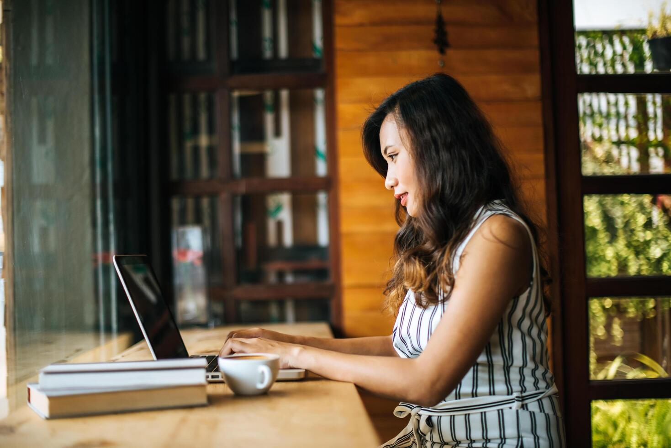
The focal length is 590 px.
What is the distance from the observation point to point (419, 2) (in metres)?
2.33

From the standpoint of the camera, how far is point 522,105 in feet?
7.61

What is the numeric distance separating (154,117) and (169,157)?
171mm

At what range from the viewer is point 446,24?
91.8 inches

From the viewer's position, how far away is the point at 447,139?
124cm

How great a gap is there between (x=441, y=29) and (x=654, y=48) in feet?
2.93

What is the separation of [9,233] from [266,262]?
1224 mm

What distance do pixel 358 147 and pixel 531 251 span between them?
127cm

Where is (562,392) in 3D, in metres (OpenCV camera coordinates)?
(0.88, 0.65, 2.31)

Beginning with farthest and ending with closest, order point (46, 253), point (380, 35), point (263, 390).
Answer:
point (380, 35) > point (46, 253) > point (263, 390)

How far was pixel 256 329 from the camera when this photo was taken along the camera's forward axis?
4.48 ft

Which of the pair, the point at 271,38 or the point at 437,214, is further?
the point at 271,38

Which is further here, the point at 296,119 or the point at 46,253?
the point at 296,119

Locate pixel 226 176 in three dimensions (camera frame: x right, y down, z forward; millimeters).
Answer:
(-439, -193, 2402)

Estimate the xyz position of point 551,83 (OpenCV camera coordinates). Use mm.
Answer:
(856, -557, 2355)

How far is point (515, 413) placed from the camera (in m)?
1.12

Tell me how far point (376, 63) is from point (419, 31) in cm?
21

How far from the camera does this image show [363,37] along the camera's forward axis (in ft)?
7.63

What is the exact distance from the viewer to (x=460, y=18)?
233 cm

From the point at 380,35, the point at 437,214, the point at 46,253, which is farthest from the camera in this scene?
the point at 380,35

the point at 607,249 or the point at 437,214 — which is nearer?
the point at 437,214

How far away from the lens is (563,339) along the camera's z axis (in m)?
2.32

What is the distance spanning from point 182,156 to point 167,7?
0.61 meters
